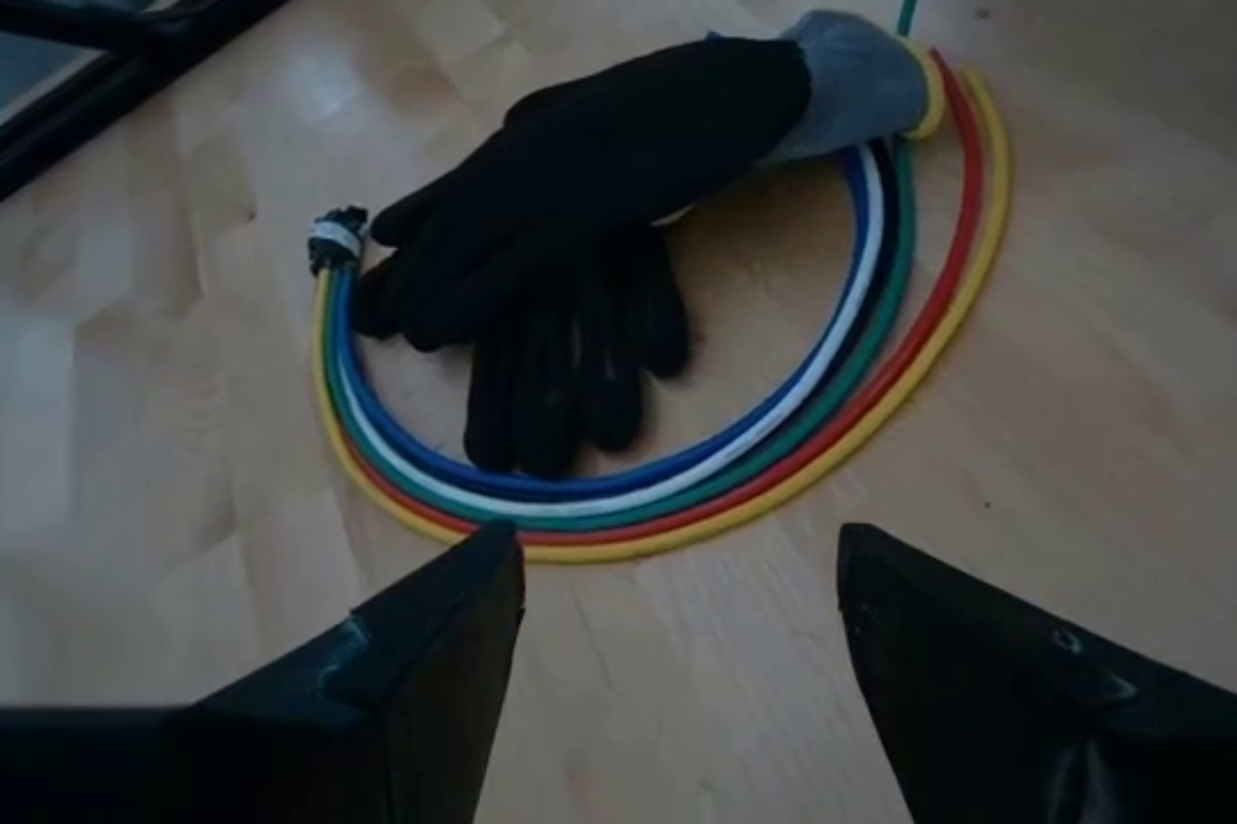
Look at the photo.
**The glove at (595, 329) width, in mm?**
88 millimeters

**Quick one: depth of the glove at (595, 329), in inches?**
10.3 inches

